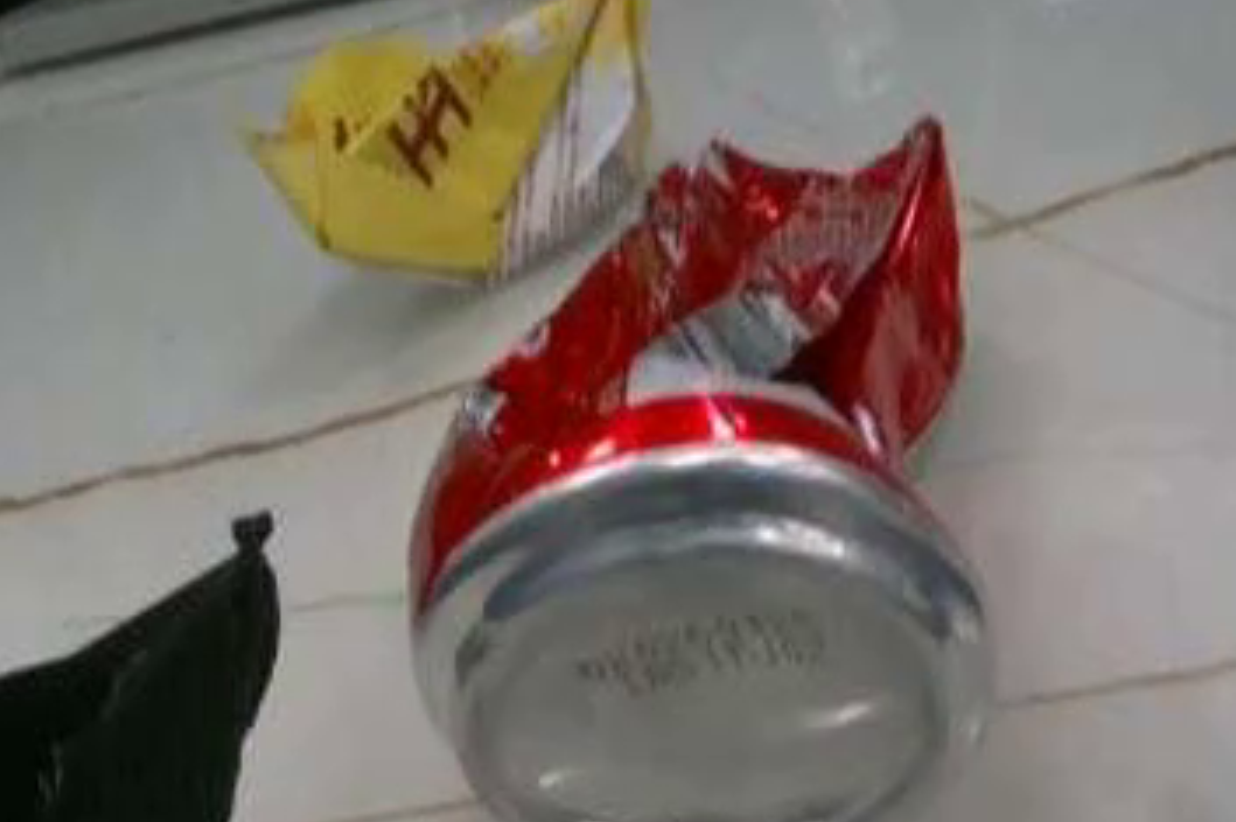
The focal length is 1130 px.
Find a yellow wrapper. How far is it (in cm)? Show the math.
Pixel: (467, 159)
Opposite edges: (289, 196), (641, 100)
Apparent size = √((641 - 289)² + (196 - 100)²) = 365 px
Actual size ≈ 8.8 cm
Distance from the camera = focal length × actual size / apparent size = 1130 × 8.8 / 365 = 27.2 cm
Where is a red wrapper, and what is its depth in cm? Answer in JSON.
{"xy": [772, 299], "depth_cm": 15.9}
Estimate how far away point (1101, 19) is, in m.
0.31
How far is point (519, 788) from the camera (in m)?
0.13
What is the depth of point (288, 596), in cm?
21.7
